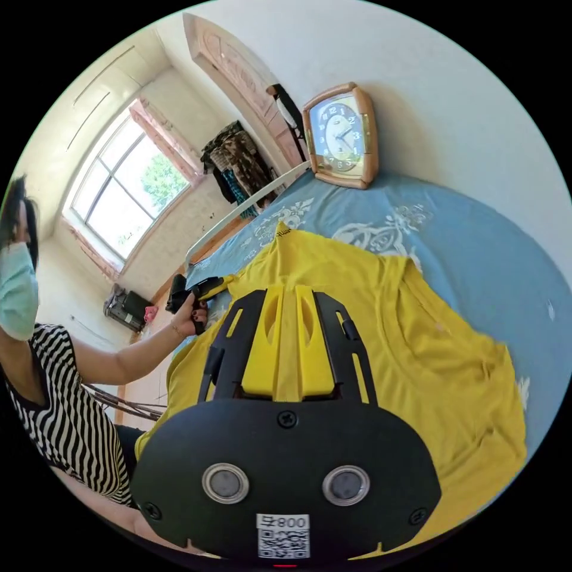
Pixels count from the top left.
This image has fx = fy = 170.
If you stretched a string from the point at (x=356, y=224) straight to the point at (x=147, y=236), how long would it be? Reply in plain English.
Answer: That's roughly 346.6cm.
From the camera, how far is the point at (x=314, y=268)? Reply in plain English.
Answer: I'd say 36.2cm.
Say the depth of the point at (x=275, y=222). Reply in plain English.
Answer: Roughly 62.4cm from the viewpoint.
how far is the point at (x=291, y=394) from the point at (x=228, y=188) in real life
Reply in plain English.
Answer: Best guess: 252.0cm.
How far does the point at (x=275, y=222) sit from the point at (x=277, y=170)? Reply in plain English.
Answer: It's about 150.7cm.
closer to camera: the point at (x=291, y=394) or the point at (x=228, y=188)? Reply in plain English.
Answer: the point at (x=291, y=394)
